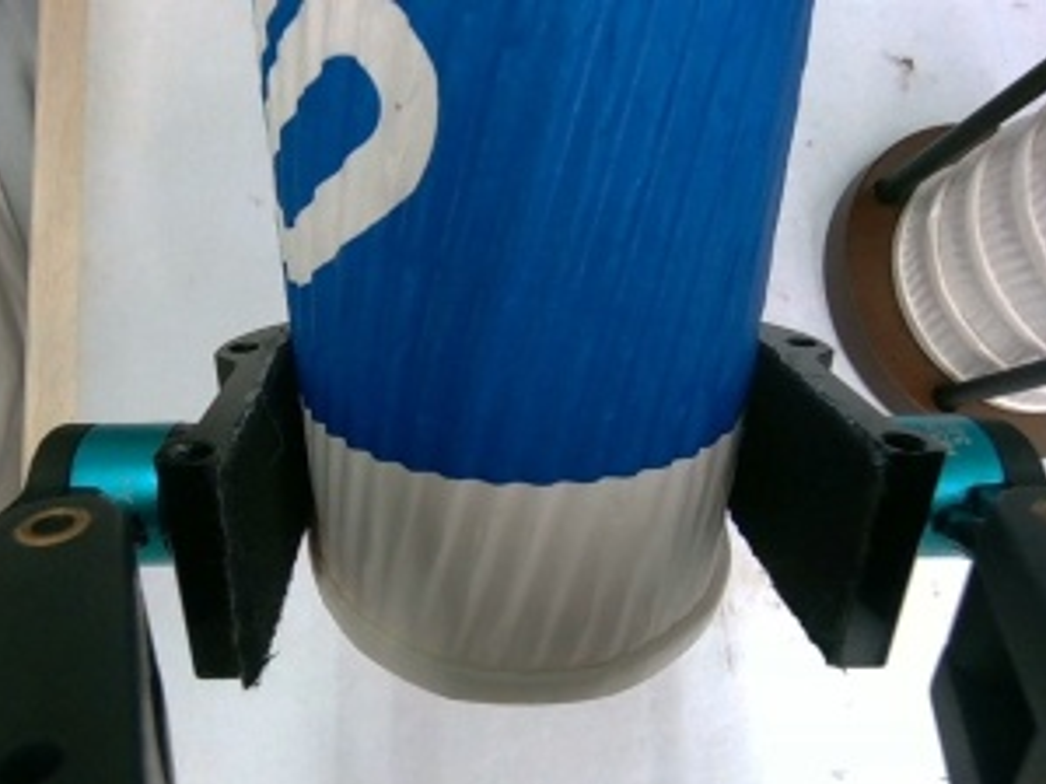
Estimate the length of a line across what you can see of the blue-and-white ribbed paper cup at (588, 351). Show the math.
Physical span ≈ 5.3 cm
Edge pixels: (295, 351), (753, 351)
Apparent span = 753 - 295 = 458 px
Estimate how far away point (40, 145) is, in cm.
20.4
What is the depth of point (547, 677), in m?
0.091
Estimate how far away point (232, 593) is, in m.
0.079
